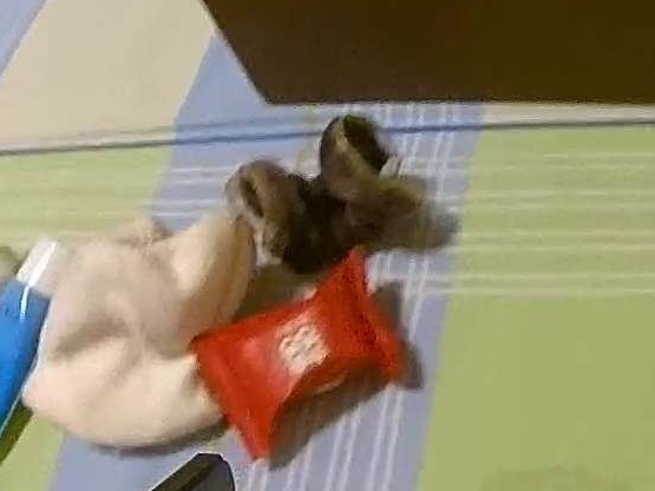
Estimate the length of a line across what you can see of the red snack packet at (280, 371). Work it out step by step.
Actual size: about 6.4 cm
Opposite edges: (218, 406), (387, 313)
Size in pixels = sqrt((387 - 218)^2 + (406 - 313)^2) = 193 px
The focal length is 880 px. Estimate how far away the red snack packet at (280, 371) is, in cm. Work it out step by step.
Distance = focal length * actual size / size in pixels = 880 * 6.4 / 193 = 29.2 cm
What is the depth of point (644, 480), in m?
0.256
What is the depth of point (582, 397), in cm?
27.5
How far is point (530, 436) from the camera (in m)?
0.273
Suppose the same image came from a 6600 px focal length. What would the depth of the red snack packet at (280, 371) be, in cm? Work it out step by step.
Distance = focal length * actual size / size in pixels = 6600 * 6.4 / 193 = 218.9 cm
